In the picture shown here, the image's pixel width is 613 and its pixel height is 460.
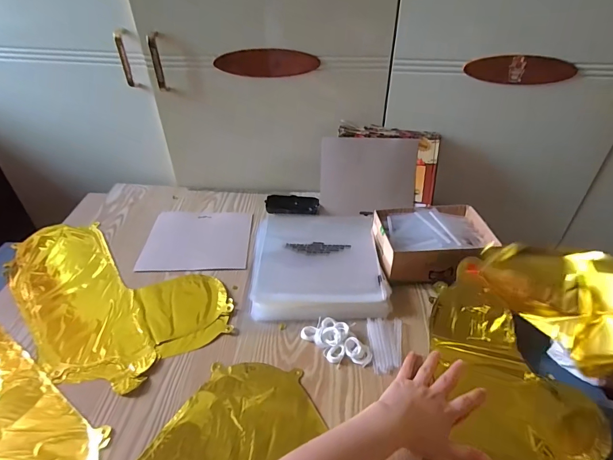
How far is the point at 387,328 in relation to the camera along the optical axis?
1.770 feet

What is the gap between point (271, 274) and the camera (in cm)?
59.7

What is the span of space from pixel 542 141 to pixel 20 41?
4.802 ft

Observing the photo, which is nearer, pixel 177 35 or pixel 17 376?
pixel 17 376

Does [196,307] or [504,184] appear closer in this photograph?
[196,307]

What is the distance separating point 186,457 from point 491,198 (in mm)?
715

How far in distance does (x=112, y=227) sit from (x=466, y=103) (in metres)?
0.743

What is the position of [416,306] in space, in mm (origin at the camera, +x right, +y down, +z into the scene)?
(174, 122, 577)

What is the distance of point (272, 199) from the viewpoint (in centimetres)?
78.1

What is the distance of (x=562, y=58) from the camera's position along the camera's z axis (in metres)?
0.647

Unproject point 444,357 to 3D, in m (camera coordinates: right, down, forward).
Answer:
(0.195, 0.180, 0.509)

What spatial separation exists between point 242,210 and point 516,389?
58.3cm

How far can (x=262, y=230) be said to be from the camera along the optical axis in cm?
69.5

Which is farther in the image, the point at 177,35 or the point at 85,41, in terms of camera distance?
the point at 85,41

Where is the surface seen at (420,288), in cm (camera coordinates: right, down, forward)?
(19.1, 9.9, 60.5)

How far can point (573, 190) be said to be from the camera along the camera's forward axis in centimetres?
78.9

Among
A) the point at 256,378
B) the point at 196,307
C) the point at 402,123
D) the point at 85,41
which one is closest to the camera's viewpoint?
the point at 256,378

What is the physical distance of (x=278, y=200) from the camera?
781 mm

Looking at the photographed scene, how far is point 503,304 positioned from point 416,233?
169 millimetres

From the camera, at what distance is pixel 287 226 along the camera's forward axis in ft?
2.303

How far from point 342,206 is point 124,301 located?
43.8cm

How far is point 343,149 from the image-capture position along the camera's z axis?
0.714 m

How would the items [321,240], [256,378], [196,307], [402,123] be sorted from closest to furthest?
[256,378] < [196,307] < [321,240] < [402,123]
